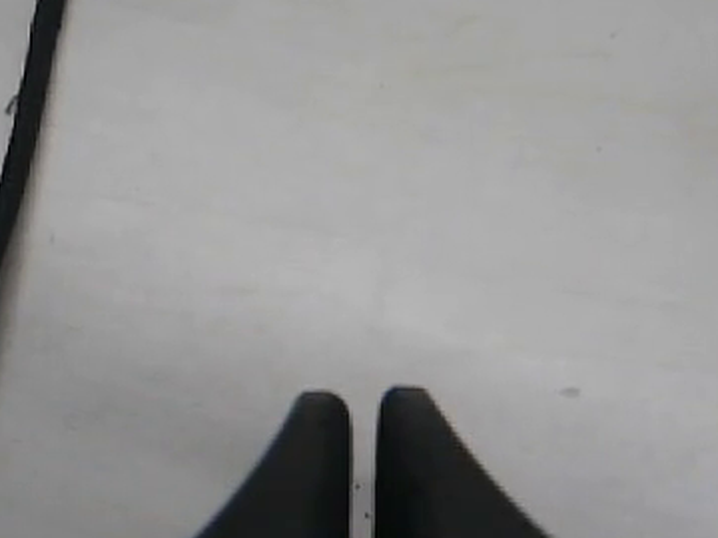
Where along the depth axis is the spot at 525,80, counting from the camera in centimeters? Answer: 25.1 cm
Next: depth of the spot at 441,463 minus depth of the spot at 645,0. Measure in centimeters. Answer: -15.8 cm
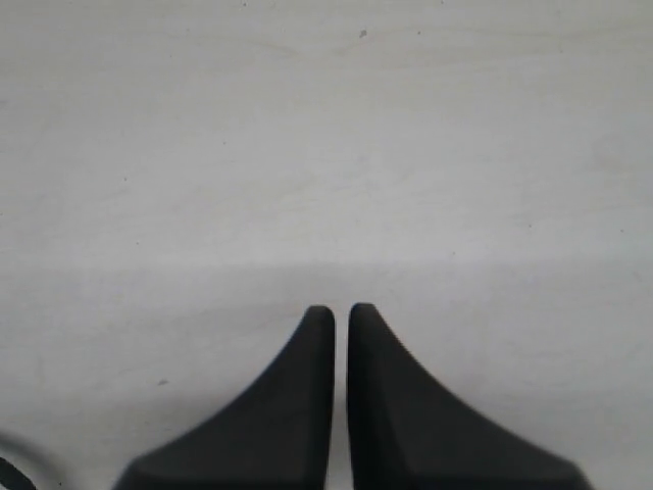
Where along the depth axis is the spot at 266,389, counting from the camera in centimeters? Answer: 7.8 cm
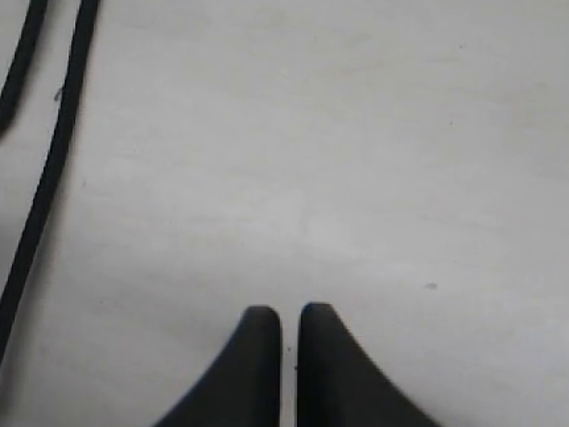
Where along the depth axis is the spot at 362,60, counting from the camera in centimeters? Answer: 25.0 cm
